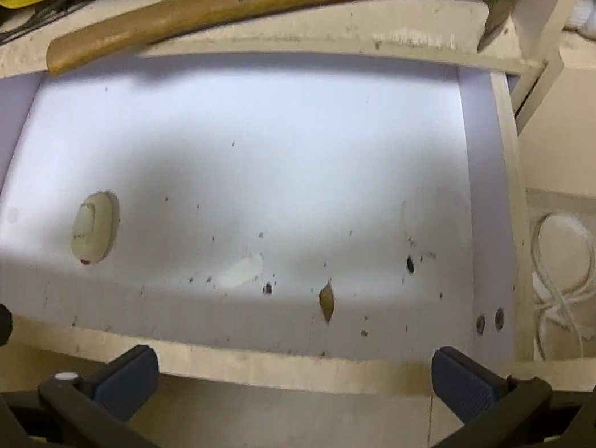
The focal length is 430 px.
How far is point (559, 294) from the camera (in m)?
0.352
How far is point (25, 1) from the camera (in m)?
0.237
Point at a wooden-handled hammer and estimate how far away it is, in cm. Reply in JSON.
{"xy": [251, 4], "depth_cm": 22.7}
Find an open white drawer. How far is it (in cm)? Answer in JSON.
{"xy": [291, 366], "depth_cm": 18.2}
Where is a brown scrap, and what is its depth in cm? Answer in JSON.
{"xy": [326, 301], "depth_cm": 27.6}
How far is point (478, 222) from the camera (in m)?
0.271
